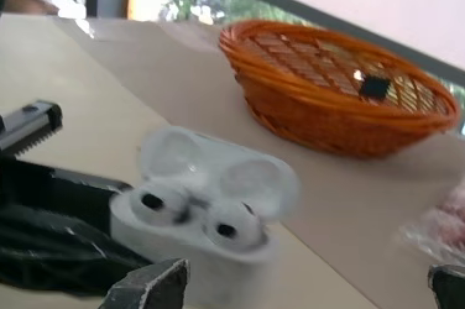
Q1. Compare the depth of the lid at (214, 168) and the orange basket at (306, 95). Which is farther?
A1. The orange basket, by depth.

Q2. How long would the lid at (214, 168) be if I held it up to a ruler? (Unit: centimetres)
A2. Estimated 5.2 centimetres.

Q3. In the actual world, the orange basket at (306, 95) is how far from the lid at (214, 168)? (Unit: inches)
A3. roughly 11.6 inches

